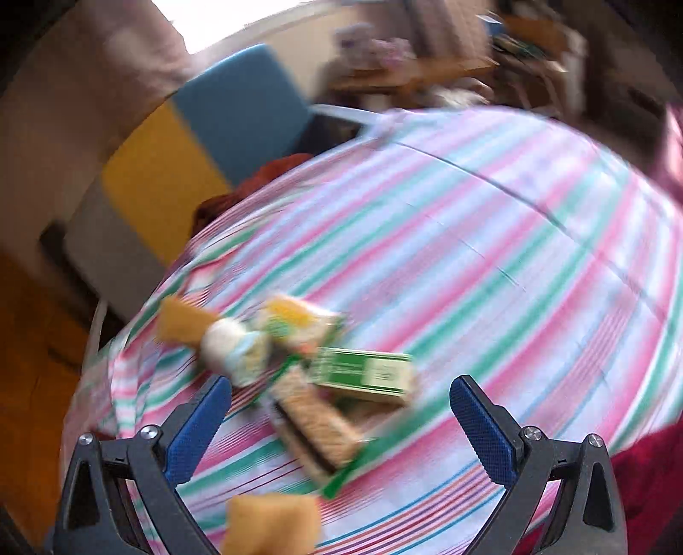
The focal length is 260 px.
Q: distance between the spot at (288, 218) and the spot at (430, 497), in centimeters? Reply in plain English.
From the spot at (288, 218) to the spot at (430, 497) it is 36.1 cm.
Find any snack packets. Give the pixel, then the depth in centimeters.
(317, 421), 17.3 cm
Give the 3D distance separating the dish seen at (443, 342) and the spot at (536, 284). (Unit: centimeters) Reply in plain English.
I can't find the dish in this picture.
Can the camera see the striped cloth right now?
Yes
